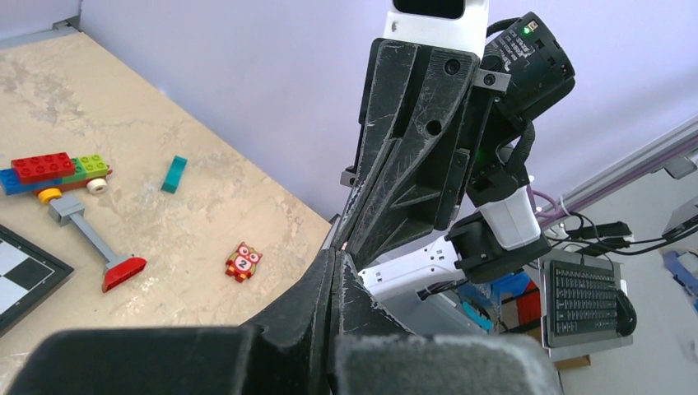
what depth is the spot at pixel [643, 121] at
No need to be exact. The camera is 0.60 metres from the spot at pixel [643, 121].
Does the spot at pixel [179, 262] or the spot at pixel [642, 219] sit farther from the camera? That would be the spot at pixel [642, 219].
How far off is the spot at pixel [642, 219] from the spot at pixel [179, 262]? No need to be exact. Roughly 2.73 metres.
The spot at pixel [463, 228] or the spot at pixel [231, 228], which one's closer? The spot at pixel [463, 228] is the nearer one.
Seen from the camera, which is farther off, the spot at pixel [235, 104] or the spot at pixel [48, 108]? Looks like the spot at pixel [235, 104].
The spot at pixel [463, 228] is how far from the spot at pixel [235, 104]? No need to be exact. About 0.59 metres.
